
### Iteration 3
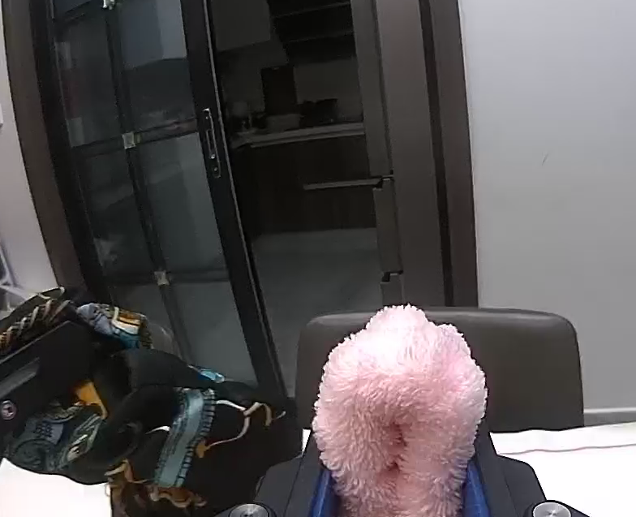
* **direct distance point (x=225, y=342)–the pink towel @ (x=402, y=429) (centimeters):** 182

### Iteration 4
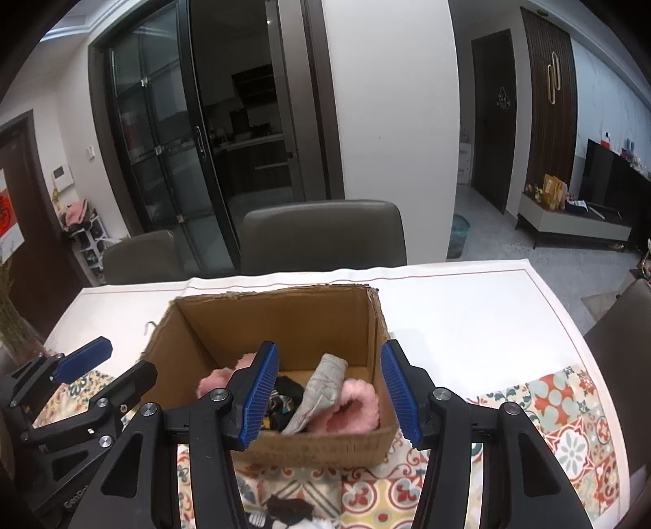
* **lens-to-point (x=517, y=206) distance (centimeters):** 190
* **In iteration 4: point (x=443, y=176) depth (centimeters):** 111
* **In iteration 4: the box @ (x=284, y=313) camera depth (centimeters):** 27

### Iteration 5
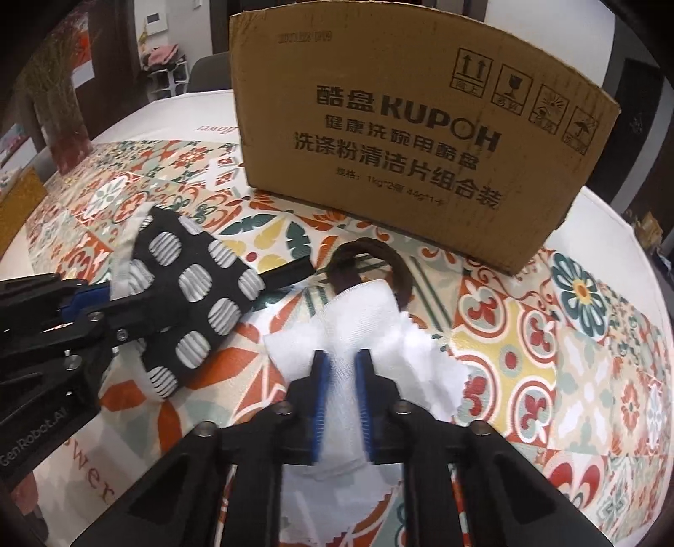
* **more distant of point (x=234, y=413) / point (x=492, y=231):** point (x=492, y=231)
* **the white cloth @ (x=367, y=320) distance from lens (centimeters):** 13
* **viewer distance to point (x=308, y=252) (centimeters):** 17

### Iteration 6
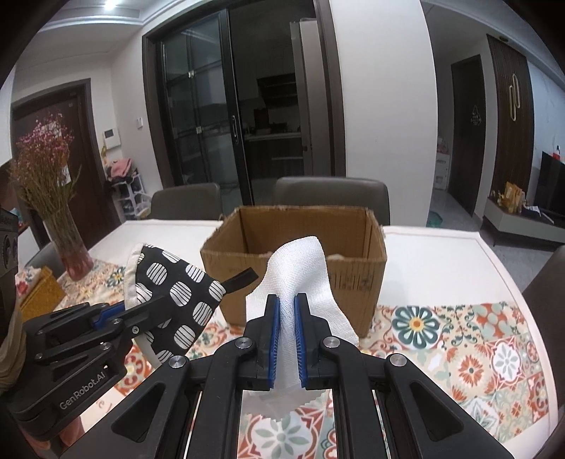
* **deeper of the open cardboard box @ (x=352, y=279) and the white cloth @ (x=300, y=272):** open cardboard box
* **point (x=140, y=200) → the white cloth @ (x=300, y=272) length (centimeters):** 216
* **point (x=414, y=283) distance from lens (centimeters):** 38
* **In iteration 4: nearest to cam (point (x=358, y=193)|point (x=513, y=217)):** point (x=358, y=193)

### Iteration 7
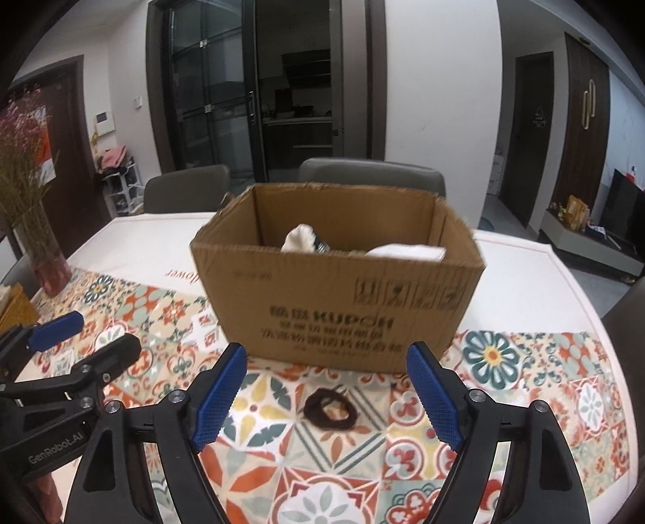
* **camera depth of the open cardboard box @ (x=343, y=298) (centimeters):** 18
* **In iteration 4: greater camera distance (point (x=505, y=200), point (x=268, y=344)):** point (x=505, y=200)
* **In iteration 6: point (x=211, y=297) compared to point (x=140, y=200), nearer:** point (x=211, y=297)
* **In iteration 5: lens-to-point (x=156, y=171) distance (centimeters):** 24
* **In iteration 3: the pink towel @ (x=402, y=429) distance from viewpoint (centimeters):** 9
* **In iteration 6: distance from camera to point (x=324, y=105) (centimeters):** 122
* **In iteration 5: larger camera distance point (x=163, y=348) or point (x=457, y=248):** point (x=457, y=248)
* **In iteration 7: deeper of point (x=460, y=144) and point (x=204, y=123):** point (x=204, y=123)
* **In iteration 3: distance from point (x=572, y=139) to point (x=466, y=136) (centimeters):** 27
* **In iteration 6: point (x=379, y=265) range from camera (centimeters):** 22
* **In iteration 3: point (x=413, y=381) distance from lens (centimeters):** 9
